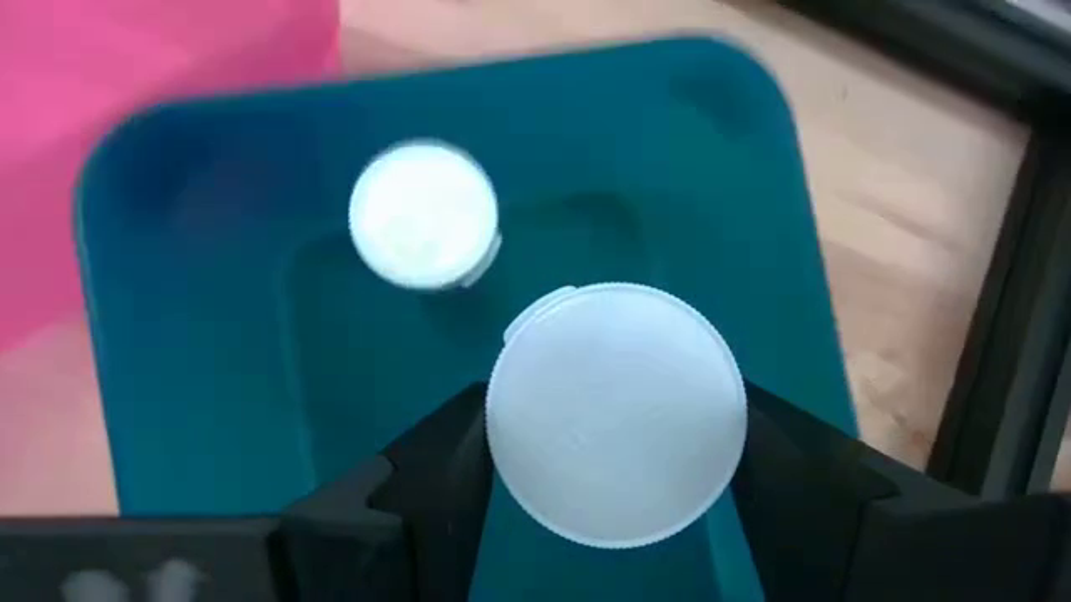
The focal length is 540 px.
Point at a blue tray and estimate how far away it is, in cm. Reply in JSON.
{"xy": [276, 360], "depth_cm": 14.5}
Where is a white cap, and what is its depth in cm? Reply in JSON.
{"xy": [620, 403], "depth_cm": 9.4}
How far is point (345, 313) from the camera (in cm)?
15.3
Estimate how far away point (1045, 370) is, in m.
0.159
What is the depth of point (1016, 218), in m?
0.179
